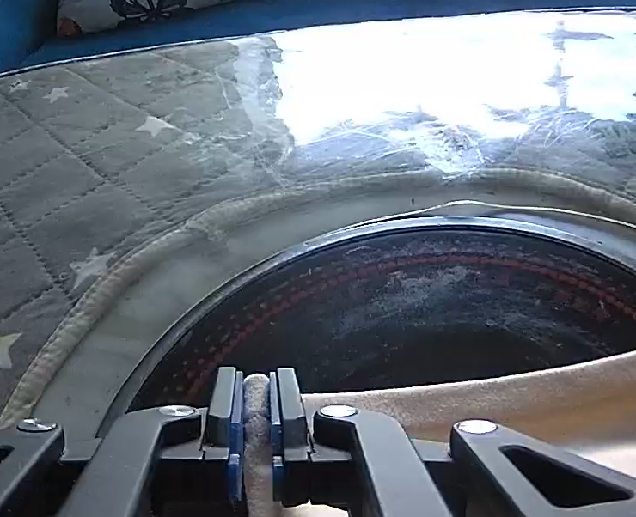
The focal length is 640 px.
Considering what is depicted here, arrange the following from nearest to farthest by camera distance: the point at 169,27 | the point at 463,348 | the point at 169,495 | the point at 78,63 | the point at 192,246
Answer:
the point at 169,495 → the point at 463,348 → the point at 192,246 → the point at 78,63 → the point at 169,27

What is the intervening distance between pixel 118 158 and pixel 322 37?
0.174 metres

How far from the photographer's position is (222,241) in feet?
0.916

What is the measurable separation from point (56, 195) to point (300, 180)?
0.435 ft

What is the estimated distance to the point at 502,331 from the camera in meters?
0.227

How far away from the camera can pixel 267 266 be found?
0.264 m

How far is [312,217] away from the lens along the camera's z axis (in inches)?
11.16

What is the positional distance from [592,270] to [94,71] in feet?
1.212

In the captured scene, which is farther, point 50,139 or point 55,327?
point 50,139

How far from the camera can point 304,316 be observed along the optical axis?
243 millimetres

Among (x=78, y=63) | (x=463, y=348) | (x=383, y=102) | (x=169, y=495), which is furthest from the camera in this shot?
(x=78, y=63)

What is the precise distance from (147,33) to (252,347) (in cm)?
127.7

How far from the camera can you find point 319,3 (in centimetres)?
136.1

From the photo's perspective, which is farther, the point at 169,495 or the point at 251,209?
the point at 251,209

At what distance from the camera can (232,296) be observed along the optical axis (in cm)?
25.4

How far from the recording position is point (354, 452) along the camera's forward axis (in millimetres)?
100

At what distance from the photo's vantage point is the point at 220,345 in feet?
0.776

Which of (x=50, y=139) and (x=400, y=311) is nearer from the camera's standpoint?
(x=400, y=311)

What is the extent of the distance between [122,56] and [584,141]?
0.335 meters

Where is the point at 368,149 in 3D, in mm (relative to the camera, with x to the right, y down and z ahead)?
(26, -55, 318)

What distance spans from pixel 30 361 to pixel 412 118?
8.90 inches

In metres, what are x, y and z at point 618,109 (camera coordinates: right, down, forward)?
(0.169, -0.080, 0.322)

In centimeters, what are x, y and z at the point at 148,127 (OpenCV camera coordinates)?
(-10.0, -7.7, 36.2)
